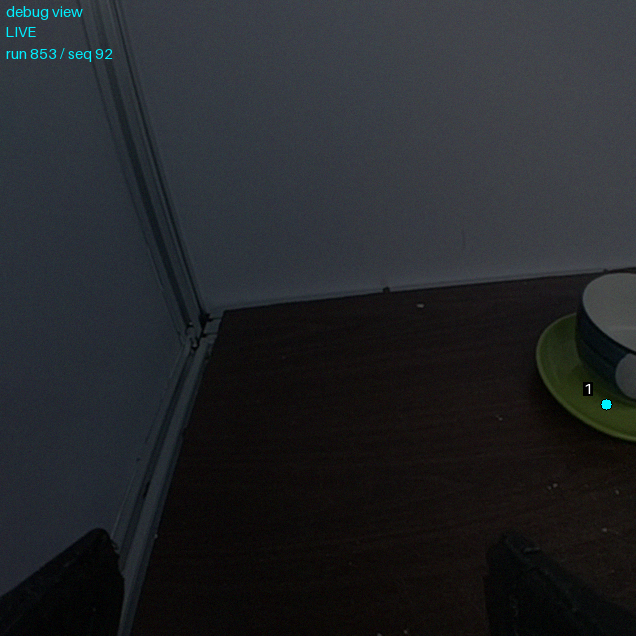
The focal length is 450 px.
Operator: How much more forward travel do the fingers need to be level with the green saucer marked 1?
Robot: 15.8 centimetres
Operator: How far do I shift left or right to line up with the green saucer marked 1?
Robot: right: 21.6 centimetres
